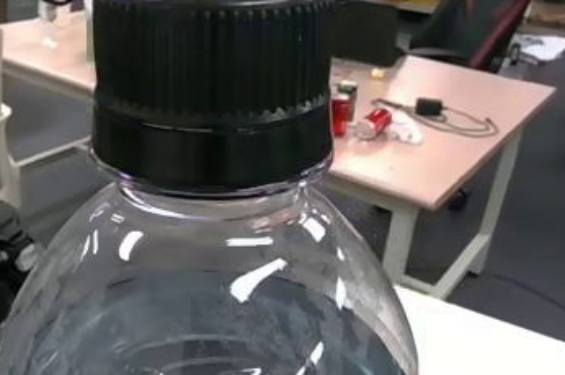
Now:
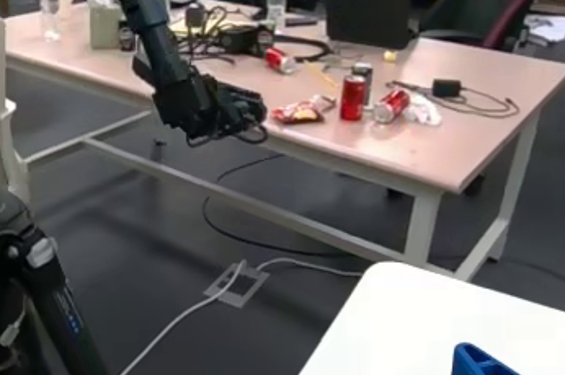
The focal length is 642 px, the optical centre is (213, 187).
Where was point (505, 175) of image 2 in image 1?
[487, 191]
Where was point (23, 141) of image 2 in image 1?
[17, 143]
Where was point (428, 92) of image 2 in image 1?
[411, 110]
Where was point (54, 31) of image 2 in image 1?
[51, 39]
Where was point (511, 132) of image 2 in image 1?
[489, 152]
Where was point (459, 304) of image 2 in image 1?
[420, 316]
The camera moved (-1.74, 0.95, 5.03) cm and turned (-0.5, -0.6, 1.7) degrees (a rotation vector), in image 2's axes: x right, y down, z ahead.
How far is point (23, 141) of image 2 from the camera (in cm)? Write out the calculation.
Match in image 1: (17, 143)
Lens distortion: small
Without the rotation = (17, 143) rotated by (0.5, 0.6, -1.7) degrees = (23, 143)
Disparity in y = 143 - 141 = 2 px, too small to triangulate
Depth by eye ~ 324.6 cm
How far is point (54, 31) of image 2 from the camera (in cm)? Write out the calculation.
Match in image 1: (51, 39)
Lens distortion: small
Without the rotation = (51, 39) rotated by (0.5, 0.6, -1.7) degrees = (53, 38)
Disparity in y = 38 - 31 = 7 px, too small to triangulate
Depth by eye ~ 218.6 cm
